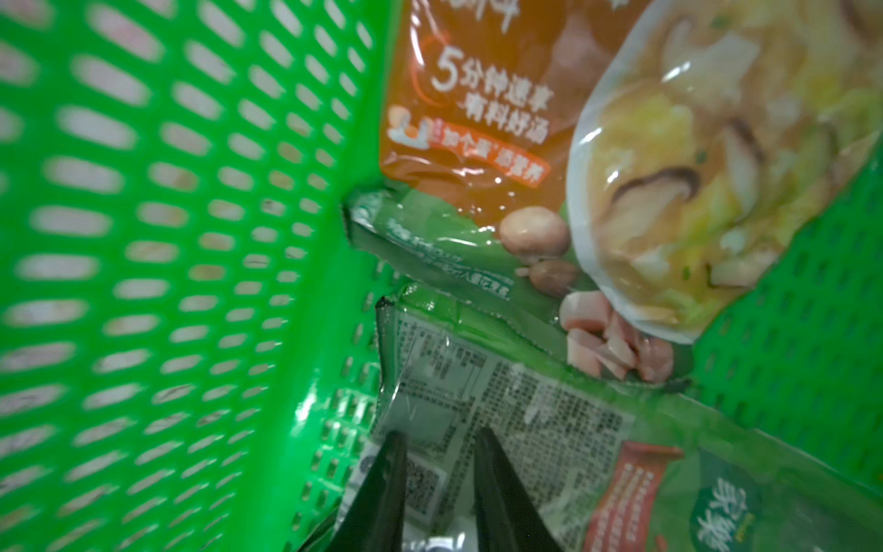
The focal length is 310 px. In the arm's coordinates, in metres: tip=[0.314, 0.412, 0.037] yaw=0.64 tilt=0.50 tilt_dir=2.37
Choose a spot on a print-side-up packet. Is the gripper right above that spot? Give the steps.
Print-side-up packet: at (502, 410)
Going straight down, the gripper lands at: (439, 446)
Offset right in the picture ≈ 0.018 m
Offset up in the picture ≈ 0.013 m
Picture right, in the arm's axes = (cos(yaw), sin(yaw)) = (cos(0.64), sin(0.64)) = (0.802, 0.597)
Picture up, in the arm's axes = (-sin(yaw), cos(yaw)) = (-0.597, 0.802)
Move = offset right × picture right + offset up × picture up = 0.018 × (0.802, 0.597) + 0.013 × (-0.597, 0.802) = (0.007, 0.021) m
New position = tip + move = (0.314, 0.412) + (0.007, 0.021) = (0.321, 0.433) m
Distance to move = √(0.007² + 0.021²) = 0.022 m
Lined up (within 0.02 m)? 0.022 ≥ 0.02, so no
